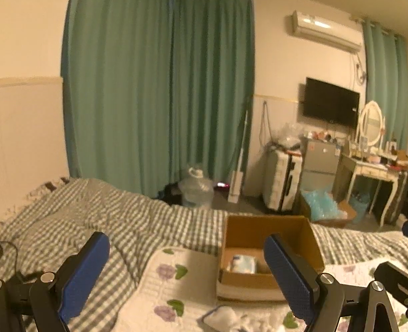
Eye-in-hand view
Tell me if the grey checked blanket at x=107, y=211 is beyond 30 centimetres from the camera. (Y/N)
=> Y
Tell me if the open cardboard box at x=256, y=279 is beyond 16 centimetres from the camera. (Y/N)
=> Y
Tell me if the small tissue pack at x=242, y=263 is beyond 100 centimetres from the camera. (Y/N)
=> N
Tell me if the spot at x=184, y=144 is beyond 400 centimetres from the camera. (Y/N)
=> N
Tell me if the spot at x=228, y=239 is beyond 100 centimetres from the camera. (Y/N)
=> N
